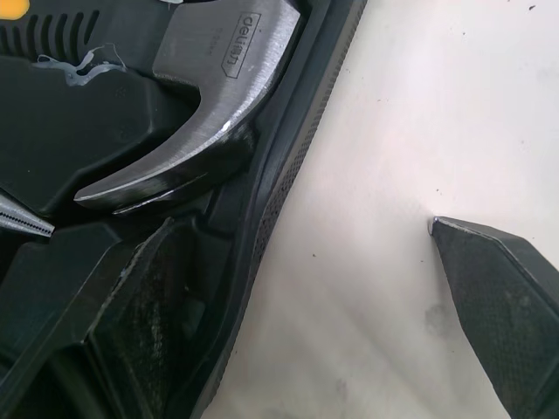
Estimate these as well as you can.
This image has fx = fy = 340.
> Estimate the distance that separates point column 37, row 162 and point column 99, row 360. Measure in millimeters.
69 millimeters
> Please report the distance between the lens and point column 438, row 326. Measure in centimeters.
9.3 centimeters
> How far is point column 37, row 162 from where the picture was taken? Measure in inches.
3.8 inches
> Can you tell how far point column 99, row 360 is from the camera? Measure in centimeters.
5.4 centimeters
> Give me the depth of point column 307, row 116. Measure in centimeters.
9.1 centimeters
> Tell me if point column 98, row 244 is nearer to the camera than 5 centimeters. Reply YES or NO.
NO
